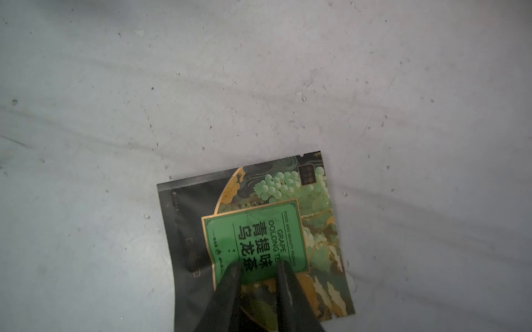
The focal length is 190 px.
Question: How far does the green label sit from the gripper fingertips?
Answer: 0.6 inches

